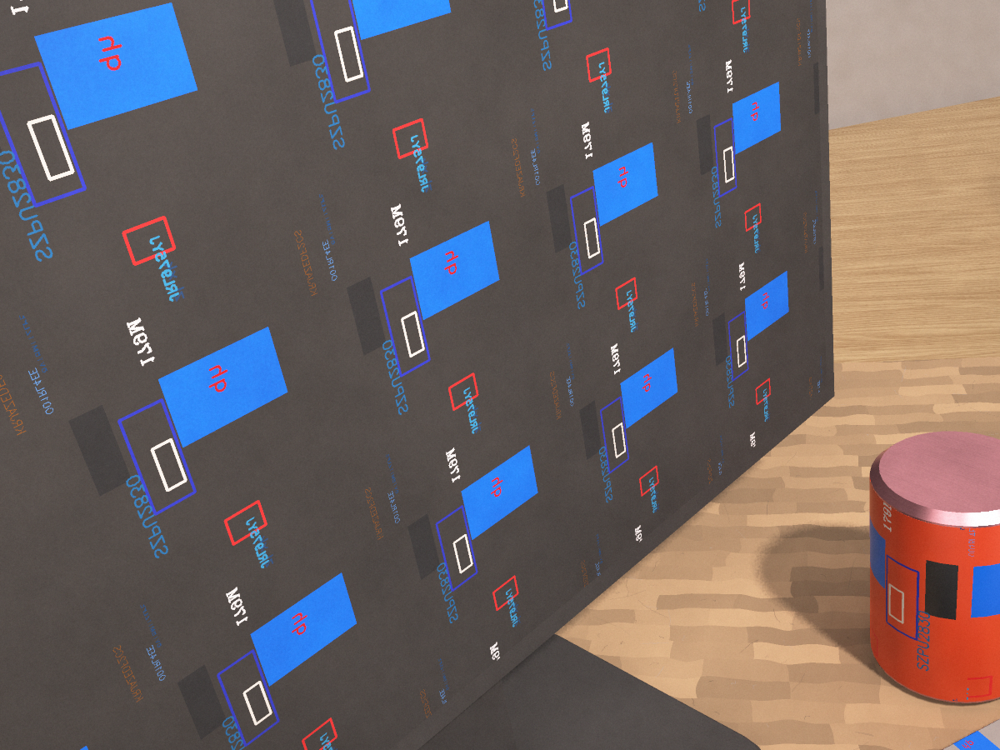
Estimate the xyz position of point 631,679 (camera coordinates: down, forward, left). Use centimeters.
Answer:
(15.4, 51.8, -6.6)

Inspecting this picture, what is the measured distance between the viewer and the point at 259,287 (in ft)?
1.005

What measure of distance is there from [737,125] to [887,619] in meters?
0.242

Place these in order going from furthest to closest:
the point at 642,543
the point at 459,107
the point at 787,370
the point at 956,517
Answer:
the point at 787,370 → the point at 642,543 → the point at 956,517 → the point at 459,107

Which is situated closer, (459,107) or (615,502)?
(459,107)

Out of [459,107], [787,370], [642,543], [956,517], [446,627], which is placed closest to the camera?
[459,107]

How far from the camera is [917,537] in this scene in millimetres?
448

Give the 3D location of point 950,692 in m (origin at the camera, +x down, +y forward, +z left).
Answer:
(0.148, 0.477, -0.210)

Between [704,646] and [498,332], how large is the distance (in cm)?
25.3

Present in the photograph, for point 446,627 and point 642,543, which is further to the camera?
point 642,543

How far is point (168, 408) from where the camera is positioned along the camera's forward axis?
0.294m

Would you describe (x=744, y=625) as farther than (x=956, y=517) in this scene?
Yes

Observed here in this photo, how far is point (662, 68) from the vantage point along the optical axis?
0.414 m

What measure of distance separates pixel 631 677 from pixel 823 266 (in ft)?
0.777

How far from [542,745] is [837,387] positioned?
390 millimetres

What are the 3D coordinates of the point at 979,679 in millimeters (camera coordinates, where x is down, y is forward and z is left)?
(140, 470, -220)

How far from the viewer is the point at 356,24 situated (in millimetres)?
309

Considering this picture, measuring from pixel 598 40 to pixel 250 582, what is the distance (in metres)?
0.232

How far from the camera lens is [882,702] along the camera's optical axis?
0.492m

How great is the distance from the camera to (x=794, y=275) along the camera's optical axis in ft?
1.715

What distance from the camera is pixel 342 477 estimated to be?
1.133 ft

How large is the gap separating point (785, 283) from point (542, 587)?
20.4 centimetres

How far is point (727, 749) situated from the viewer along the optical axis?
469 millimetres
